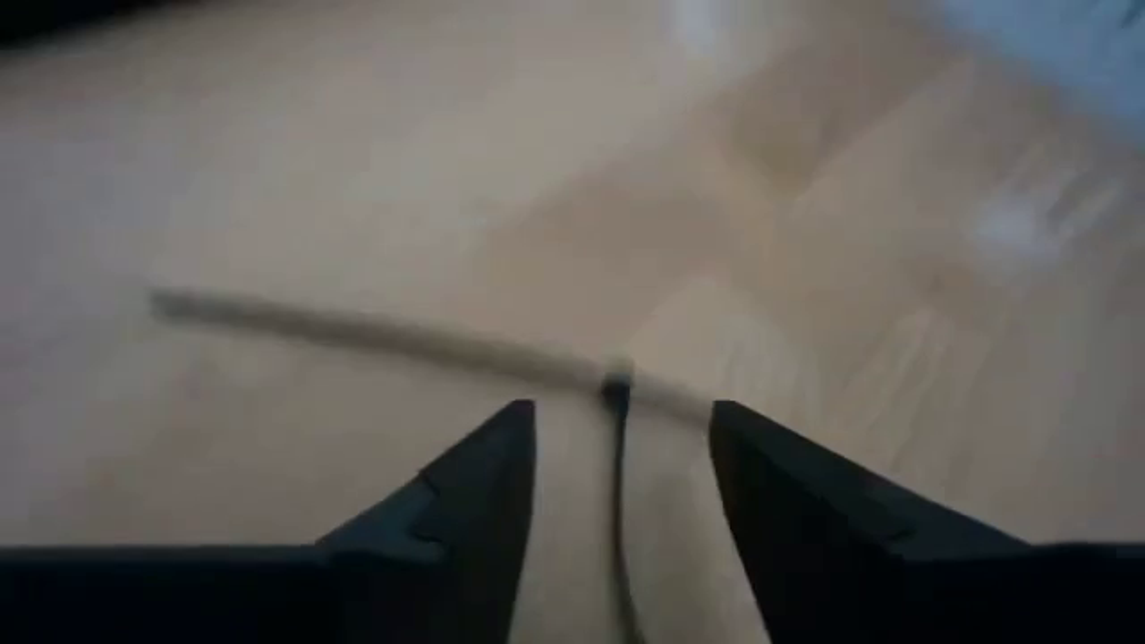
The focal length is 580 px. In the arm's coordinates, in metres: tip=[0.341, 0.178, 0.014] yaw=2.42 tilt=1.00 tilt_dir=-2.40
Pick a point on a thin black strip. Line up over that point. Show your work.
Thin black strip: at (619, 483)
Where the gripper would land: (615, 455)
Offset right in the picture: about 0.001 m
Offset up in the picture: about -0.006 m
Picture right, in the arm's axes = (cos(yaw), sin(yaw)) = (cos(2.42), sin(2.42)) = (-0.751, 0.661)
Picture up, in the arm's axes = (-sin(yaw), cos(yaw)) = (-0.661, -0.751)
Move = offset right * picture right + offset up * picture up = 0.001 * (-0.751, 0.661) + (-0.006) * (-0.661, -0.751) = (0.003, 0.005) m
Target = tip + move = (0.341, 0.178) + (0.003, 0.005) = (0.344, 0.183) m
Distance to move = sqrt(0.003^2 + 0.005^2) = 0.006 m
Lined up before the move (within 0.02 m)? 0.006 < 0.02, so yes
